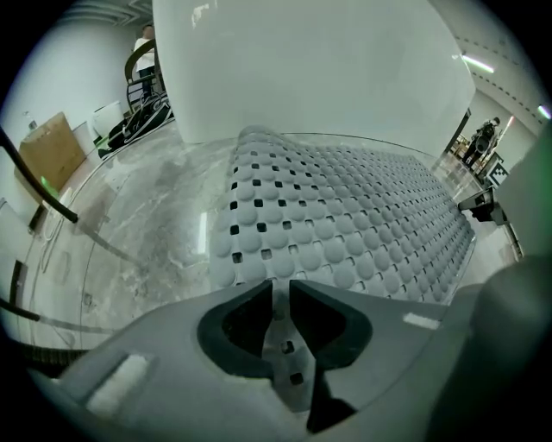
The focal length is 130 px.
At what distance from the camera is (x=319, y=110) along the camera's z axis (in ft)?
0.899

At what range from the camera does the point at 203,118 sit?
0.766 feet

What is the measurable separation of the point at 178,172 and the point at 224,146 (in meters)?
0.112

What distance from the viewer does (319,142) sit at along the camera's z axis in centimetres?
29.0

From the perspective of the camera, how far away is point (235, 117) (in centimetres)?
25.3

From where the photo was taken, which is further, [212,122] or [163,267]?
[212,122]

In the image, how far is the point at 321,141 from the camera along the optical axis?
11.63 inches

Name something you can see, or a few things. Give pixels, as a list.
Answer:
- tub wall (310, 70)
- mat (345, 217)

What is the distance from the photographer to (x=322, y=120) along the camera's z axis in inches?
11.67

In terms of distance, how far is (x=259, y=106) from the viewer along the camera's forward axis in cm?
24.6

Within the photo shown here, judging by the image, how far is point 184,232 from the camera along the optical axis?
0.139 metres

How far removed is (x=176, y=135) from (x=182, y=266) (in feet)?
1.459

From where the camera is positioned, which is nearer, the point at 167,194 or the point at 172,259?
the point at 172,259

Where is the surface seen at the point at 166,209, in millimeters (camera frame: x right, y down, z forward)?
(-158, -12, 155)

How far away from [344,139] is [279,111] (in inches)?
7.88

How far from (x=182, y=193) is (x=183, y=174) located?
0.054m

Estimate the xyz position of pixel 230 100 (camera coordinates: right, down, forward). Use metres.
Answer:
(-0.101, -0.258, 0.220)

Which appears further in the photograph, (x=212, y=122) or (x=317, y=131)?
(x=317, y=131)
